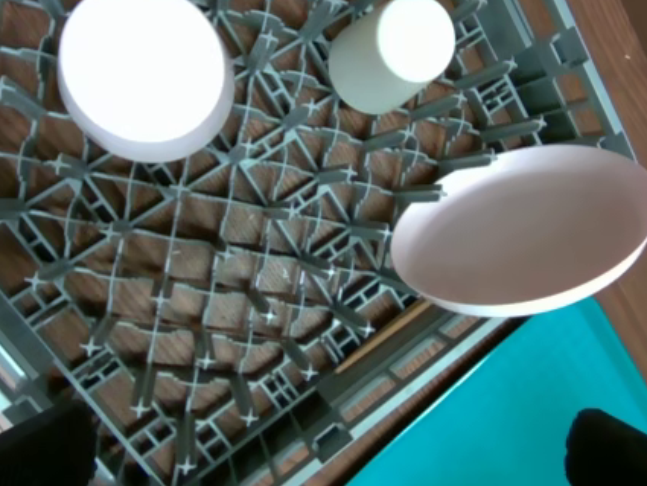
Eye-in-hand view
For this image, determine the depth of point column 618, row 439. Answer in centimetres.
7.9 cm
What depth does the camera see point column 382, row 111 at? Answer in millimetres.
409 mm
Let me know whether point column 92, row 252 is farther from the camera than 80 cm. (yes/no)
no
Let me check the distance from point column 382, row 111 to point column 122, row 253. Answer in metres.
0.240 m
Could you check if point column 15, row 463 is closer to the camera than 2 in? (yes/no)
no
